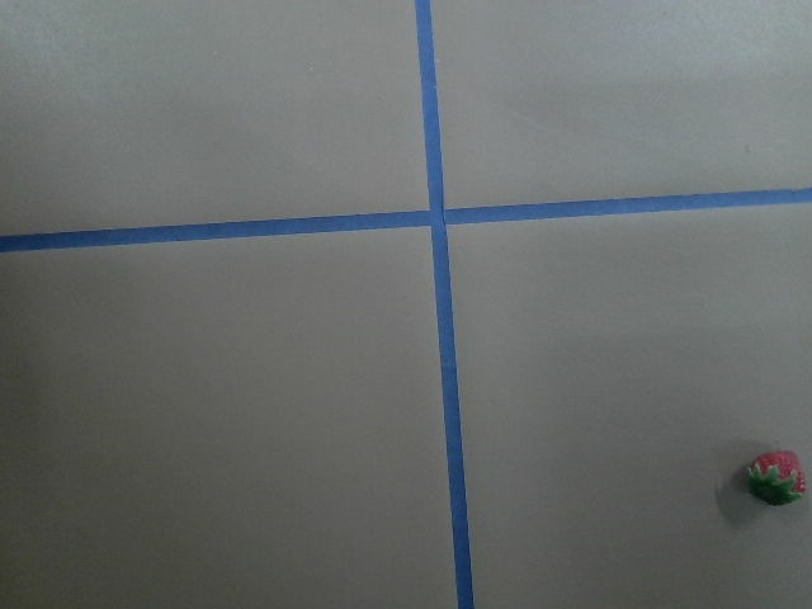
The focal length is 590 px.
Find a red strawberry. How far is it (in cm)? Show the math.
Position in the image: (777, 476)
Edge pixels: (772, 453), (781, 503)
Size in the image = √((781 − 772)² + (503 − 453)²) = 51 px
Real size ≈ 2.9 cm
Distance from the camera = focal length × real size / size in the image = 590 × 2.9 / 51 = 33.5 cm
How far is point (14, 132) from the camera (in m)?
0.366
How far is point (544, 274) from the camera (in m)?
0.374
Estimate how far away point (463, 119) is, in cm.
37.6
